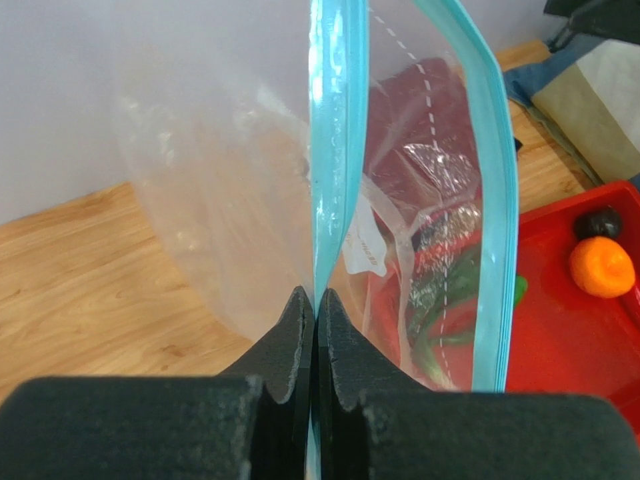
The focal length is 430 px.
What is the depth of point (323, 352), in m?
0.094
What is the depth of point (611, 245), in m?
0.589
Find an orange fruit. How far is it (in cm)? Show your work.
Position in the image: (601, 264)
Opposite edges: (593, 237), (609, 298)
Apparent span = sqrt((609 - 593)^2 + (298 - 237)^2) = 63 px
Actual span ≈ 8.4 cm
Depth = focal length * actual span / apparent span = 430 * 8.4 / 63 = 57.3 cm
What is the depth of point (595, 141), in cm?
66.0
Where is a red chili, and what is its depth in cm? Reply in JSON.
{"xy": [637, 304], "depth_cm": 60.4}
